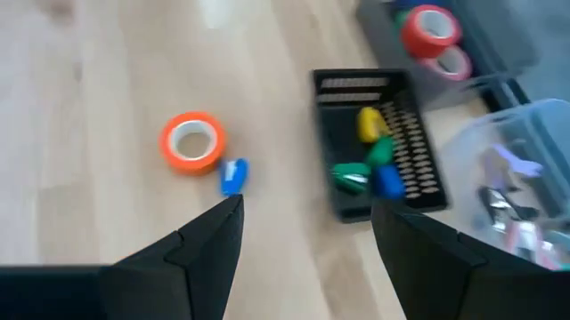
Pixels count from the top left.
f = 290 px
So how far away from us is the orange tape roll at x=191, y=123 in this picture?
~287 millimeters
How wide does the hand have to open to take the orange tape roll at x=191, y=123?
~61 millimeters
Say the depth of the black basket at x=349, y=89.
~323 millimeters
